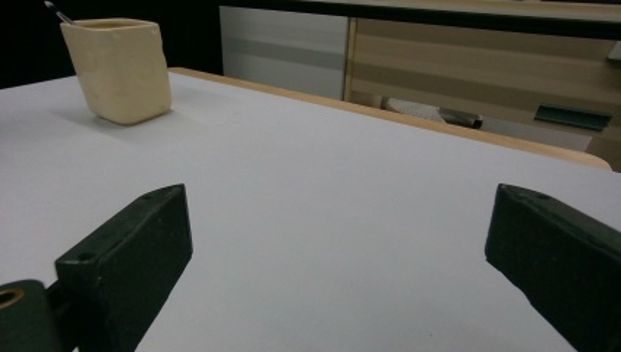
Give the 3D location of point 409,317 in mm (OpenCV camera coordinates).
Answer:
(55, 79, 176)

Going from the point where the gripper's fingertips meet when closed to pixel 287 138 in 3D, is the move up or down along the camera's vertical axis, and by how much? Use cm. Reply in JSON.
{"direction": "up", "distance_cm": 5.0}

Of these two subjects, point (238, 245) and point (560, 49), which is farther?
point (560, 49)

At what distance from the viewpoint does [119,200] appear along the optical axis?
0.848 ft

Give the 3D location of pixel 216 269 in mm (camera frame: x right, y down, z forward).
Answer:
(-59, 59, 200)

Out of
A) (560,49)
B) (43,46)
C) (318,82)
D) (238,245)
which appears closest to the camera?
(238,245)

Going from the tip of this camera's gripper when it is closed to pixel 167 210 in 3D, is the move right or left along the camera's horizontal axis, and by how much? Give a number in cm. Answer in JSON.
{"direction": "left", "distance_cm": 4.5}

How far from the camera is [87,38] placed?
332 millimetres

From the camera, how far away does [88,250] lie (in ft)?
0.20

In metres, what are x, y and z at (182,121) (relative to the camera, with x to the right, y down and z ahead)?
(-0.164, -0.070, 0.408)

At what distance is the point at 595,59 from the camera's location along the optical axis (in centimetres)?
107.1

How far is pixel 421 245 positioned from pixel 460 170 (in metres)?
0.13

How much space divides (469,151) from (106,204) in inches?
14.22

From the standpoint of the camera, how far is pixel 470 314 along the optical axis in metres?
0.18

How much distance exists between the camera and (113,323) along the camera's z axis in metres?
0.06

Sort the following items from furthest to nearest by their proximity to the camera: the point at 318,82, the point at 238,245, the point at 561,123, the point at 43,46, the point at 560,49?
the point at 318,82
the point at 561,123
the point at 560,49
the point at 43,46
the point at 238,245

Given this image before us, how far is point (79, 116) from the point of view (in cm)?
40.9

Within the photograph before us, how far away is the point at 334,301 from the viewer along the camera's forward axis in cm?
18.3

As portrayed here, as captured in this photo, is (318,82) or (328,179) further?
(318,82)

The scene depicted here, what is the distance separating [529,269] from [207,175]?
26.8 centimetres

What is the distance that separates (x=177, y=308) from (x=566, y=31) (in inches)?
43.56

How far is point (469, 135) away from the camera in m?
0.45

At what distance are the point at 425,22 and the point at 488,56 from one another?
40.4 centimetres

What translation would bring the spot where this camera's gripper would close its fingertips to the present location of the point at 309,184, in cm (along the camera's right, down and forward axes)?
(-0.9, 0.1, 17.7)

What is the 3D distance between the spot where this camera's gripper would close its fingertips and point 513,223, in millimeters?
54

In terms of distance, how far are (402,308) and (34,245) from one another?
0.792ft

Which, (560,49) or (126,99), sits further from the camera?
(560,49)
